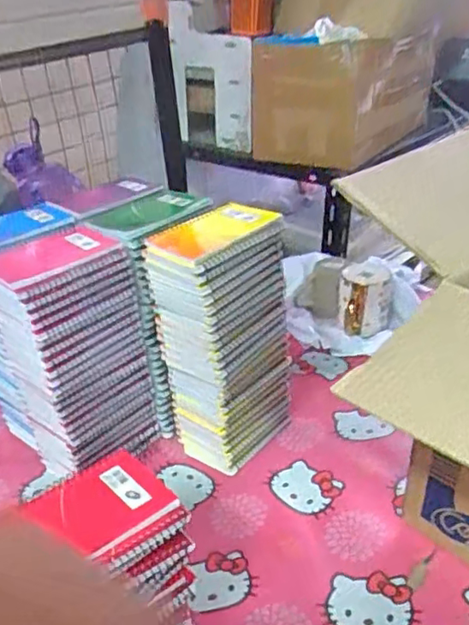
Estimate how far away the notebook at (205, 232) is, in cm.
65.0
